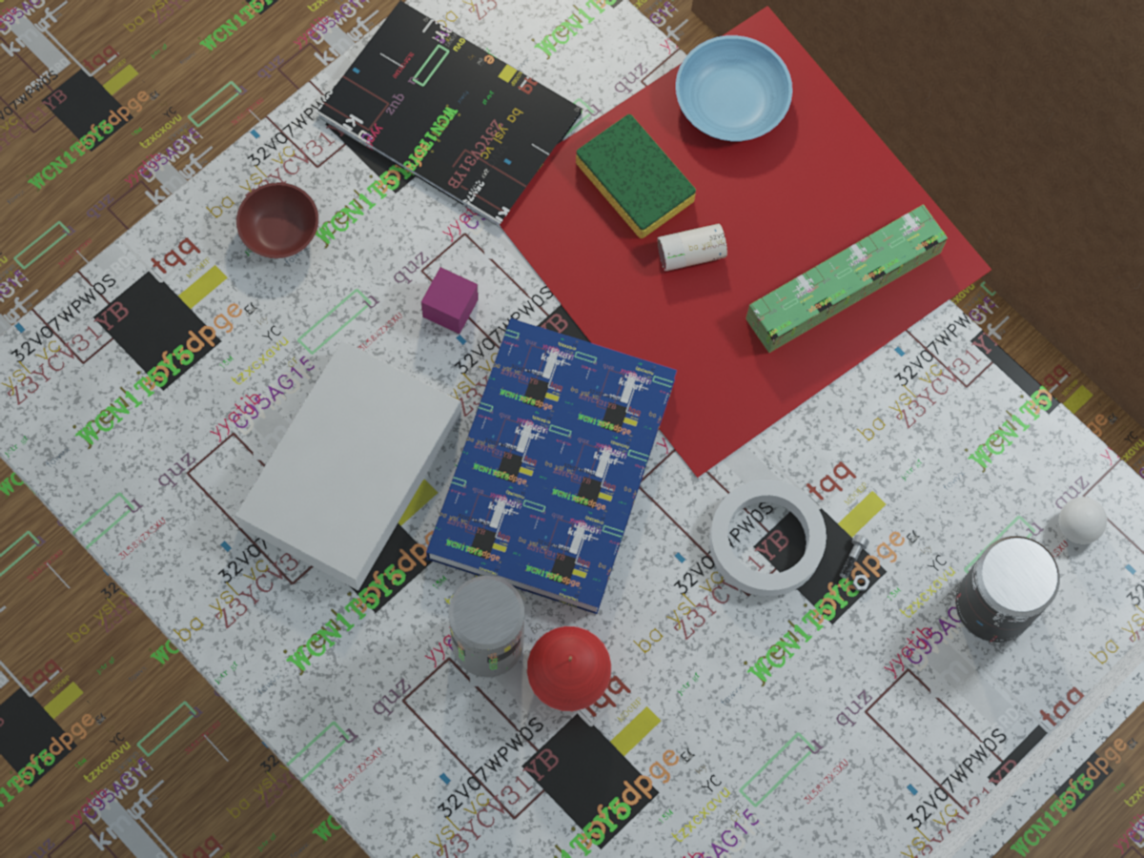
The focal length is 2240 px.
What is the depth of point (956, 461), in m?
2.120
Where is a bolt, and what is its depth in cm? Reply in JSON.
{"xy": [854, 554], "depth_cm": 207.7}
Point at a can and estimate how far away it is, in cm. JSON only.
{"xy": [487, 625], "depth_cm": 193.4}
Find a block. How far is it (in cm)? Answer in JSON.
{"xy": [449, 300], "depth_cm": 211.5}
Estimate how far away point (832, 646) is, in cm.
206.1
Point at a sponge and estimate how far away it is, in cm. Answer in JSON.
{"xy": [635, 175], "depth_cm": 217.5}
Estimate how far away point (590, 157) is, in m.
2.179
